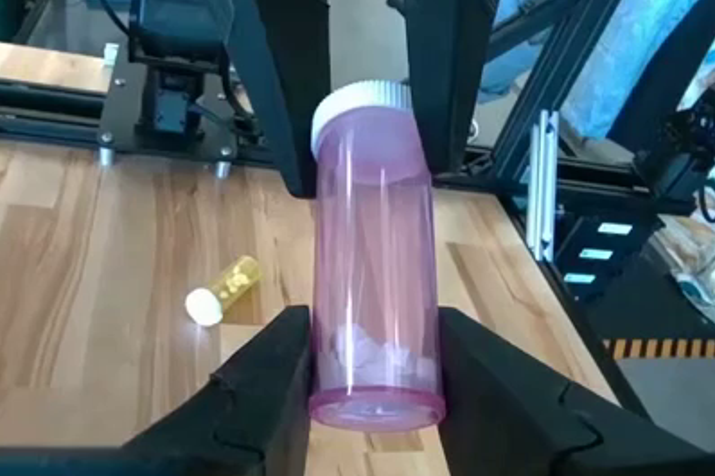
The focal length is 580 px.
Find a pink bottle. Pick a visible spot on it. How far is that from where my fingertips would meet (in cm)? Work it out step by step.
Where the fingertips would meet: pixel (380, 336), depth ≈ 11.0 cm
Pink bottle: pixel (370, 272), depth ≈ 9.6 cm
Ahead = object depth − fingertip depth = 9.6 − 11.0 = -1.4 cm
Right of the fingertips ≈ -0.3 cm
Down from the fingertips ≈ -1.3 cm
Distance = √(ahead² + right² + down²) = √((-1.4)² + (-0.3)² + (-1.3)²) = 1.9 cm
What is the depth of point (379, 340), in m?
0.09
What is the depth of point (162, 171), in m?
0.54
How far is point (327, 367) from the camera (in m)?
0.09
